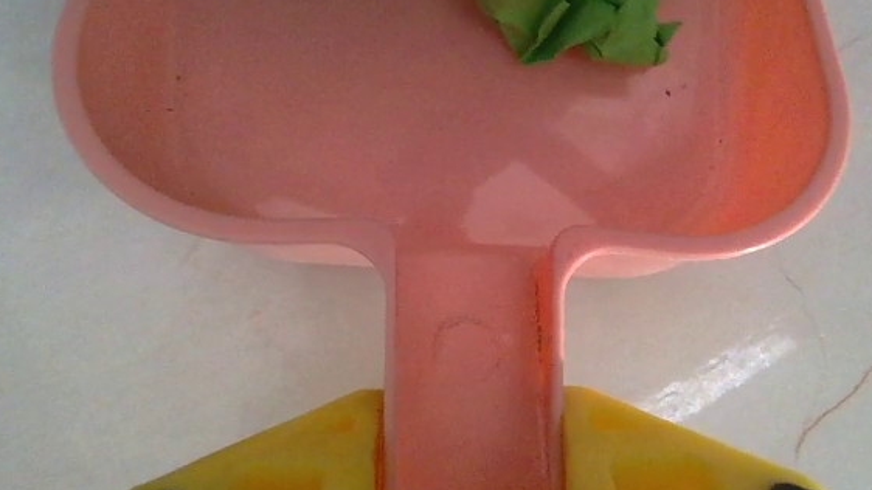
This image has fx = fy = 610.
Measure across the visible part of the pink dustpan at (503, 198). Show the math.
True size ≈ 11.1 cm
Opposite edges: (124, 198), (824, 198)
Size in the image = 824 − 124 = 700 px
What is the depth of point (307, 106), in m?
0.139
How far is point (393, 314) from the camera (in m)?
0.086
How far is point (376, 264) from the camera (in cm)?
8.8
